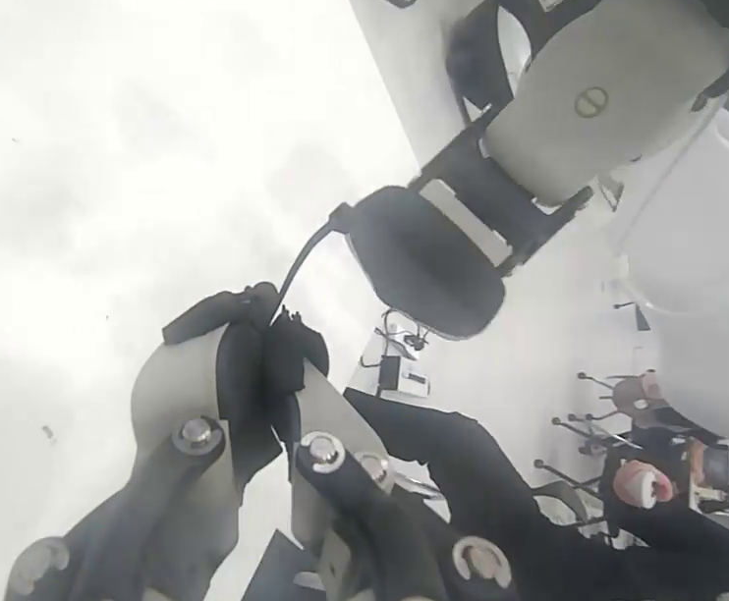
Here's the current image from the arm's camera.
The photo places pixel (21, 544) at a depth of 0.197 m.
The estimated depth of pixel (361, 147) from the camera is 0.513 m.
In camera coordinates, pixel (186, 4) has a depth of 0.332 m.
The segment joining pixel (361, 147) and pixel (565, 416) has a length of 3.752 m.
